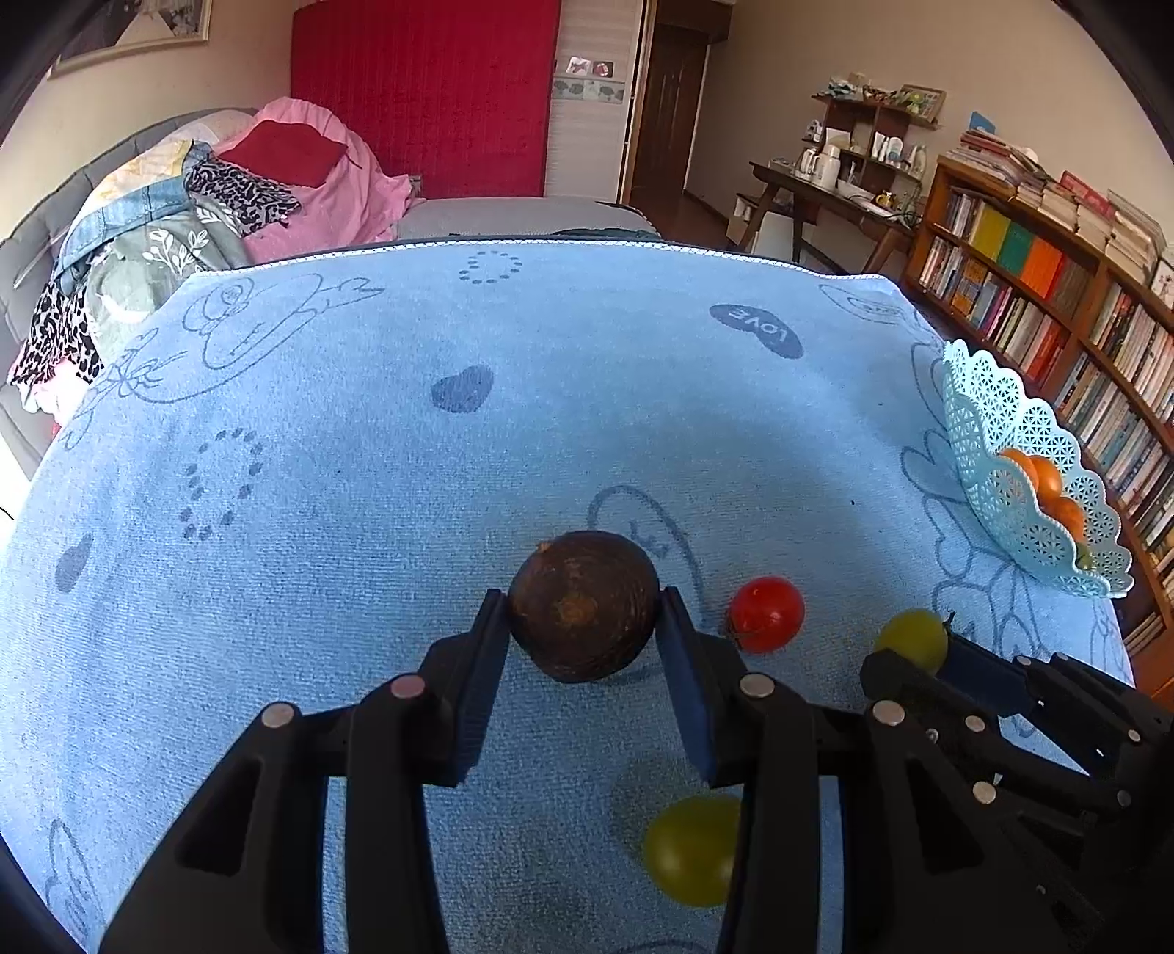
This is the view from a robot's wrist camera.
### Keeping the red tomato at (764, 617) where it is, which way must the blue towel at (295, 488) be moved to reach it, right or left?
right

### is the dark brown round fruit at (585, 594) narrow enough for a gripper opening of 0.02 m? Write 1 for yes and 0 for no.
0

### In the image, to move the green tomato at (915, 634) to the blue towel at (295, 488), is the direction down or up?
up

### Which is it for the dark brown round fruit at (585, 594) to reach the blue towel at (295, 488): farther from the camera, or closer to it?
farther

